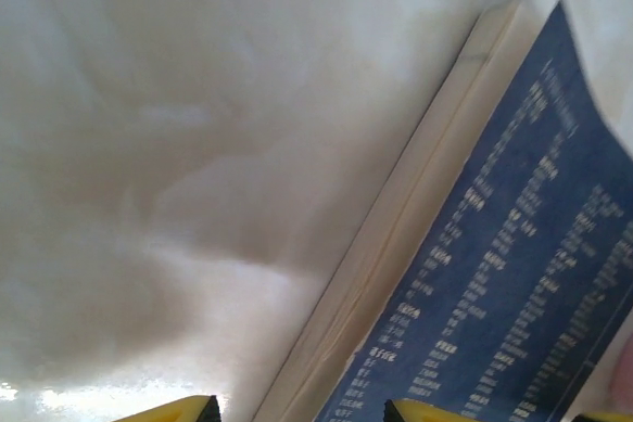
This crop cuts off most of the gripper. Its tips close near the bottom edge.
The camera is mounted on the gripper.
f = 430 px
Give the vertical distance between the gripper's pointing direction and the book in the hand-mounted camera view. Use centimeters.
1.3 cm up

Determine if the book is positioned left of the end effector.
No

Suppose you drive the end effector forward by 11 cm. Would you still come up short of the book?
No

